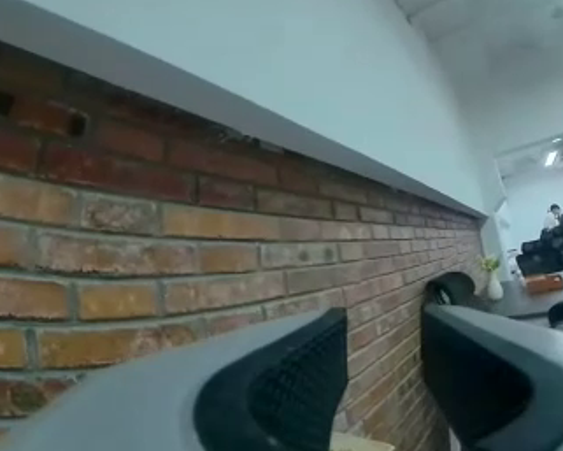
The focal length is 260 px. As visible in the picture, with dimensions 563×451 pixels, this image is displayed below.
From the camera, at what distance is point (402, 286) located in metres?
0.879

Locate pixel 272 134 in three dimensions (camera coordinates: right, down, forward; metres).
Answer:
(-0.022, -0.173, 0.502)

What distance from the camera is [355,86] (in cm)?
62.6

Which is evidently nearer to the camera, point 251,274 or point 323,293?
point 251,274

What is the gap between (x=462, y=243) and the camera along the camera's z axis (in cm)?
159.7

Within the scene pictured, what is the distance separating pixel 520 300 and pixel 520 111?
2.091m

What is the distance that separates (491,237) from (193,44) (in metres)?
2.894

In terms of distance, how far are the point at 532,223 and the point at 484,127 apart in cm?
366.9

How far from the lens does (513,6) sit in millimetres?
1171

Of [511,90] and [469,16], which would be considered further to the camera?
[511,90]

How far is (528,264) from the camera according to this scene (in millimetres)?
1982

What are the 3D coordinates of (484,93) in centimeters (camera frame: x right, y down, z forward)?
(215.4, -143.7, 207.2)

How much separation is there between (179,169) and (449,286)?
99.2 cm

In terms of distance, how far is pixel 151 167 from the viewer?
16.71 inches

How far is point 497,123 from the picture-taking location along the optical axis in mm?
2013

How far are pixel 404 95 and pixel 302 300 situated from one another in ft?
2.875

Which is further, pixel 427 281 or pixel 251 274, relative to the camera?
pixel 427 281

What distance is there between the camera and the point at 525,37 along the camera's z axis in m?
1.478

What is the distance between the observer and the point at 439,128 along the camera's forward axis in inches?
48.01

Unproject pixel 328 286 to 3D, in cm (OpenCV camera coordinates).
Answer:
(10.9, 15.1, 64.2)

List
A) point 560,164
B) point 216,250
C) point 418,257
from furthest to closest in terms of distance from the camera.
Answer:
1. point 560,164
2. point 418,257
3. point 216,250

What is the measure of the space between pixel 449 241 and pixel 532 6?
226.3cm

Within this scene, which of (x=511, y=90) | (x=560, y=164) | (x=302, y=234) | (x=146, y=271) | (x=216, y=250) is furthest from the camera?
(x=560, y=164)
